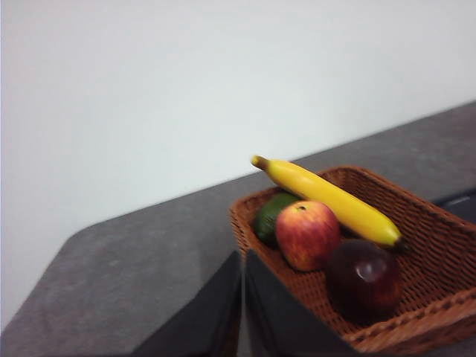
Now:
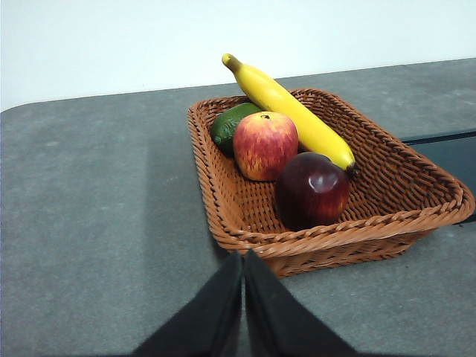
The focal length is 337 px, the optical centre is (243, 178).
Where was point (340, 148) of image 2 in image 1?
[382, 224]
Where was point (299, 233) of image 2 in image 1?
[359, 334]
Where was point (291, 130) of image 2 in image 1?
[328, 217]
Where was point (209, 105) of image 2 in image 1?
[247, 201]
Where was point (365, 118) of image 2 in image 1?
[400, 189]
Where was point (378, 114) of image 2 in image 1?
[415, 174]
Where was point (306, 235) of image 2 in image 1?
[367, 335]
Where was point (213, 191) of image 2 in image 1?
hidden
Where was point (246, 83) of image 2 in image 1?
[277, 177]
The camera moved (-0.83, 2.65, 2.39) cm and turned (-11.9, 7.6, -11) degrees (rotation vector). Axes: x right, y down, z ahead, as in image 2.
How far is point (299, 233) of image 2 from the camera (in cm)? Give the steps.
Match in image 1: (359, 334)
Lens distortion: small
Without the rotation = (359, 334) rotated by (11.9, -7.6, 11) degrees = (283, 265)
Shift in y = 265 − 233 = 32 px
Pixels from centre = 265 − 178 = 87 px
Depth = (focal length × move down − pixels from centre × move ahead) / shift = (337 × 2.65 − 87 × 2.39) / 32 = (893.05 − 207.93) / 32 = 685.12 / 32 = 21.4 cm
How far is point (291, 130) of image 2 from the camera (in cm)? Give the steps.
Match in image 1: (328, 217)
Lens distortion: small
Without the rotation = (328, 217) rotated by (11.9, -7.6, 11) degrees = (279, 158)
Shift in y = 158 − 130 = 28 px
Pixels from centre = 158 − 178 = -20 px
Depth = (focal length × move down − pixels from centre × move ahead) / shift = (337 × 2.65 − (-20) × 2.39) / 28 = (893.05 − (-47.8)) / 28 = 940.85 / 28 = 33.6 cm
